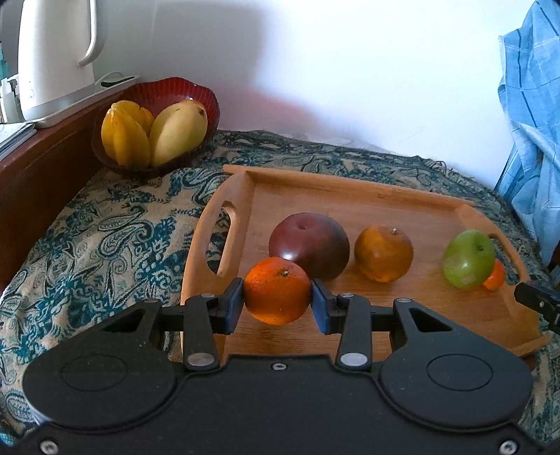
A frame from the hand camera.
The direct distance between the surface at (158, 198) and the surface at (367, 163) works out to 14 inches.
Measured from the camera, the surface at (282, 18) is 17 inches away.
Relative to the camera, the surface at (158, 198) sits at a depth of 12 inches.
